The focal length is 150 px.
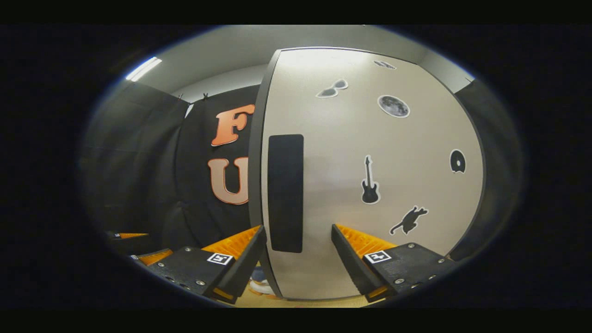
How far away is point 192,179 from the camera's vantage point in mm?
418

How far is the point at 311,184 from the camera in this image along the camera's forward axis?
0.498 feet

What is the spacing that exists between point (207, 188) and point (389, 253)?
49.2cm

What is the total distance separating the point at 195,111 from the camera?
46.7 centimetres

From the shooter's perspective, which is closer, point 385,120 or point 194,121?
point 385,120

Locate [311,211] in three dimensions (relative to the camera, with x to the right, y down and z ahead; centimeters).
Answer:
(1.5, 4.9, 14.9)

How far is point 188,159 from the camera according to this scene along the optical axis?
16.67 inches

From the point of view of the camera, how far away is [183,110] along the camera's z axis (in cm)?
45.2

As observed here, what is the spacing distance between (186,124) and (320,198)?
2.009 feet

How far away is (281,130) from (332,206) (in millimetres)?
109

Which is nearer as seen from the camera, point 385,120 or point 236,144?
point 385,120

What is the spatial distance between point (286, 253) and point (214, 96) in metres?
0.642

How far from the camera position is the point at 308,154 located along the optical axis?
0.509ft

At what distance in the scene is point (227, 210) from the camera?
1.321 feet

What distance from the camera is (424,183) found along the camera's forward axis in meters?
0.131

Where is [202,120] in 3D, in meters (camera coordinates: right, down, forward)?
(-0.357, -0.213, 0.448)

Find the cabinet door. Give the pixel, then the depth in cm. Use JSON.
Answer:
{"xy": [370, 176], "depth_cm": 14.6}
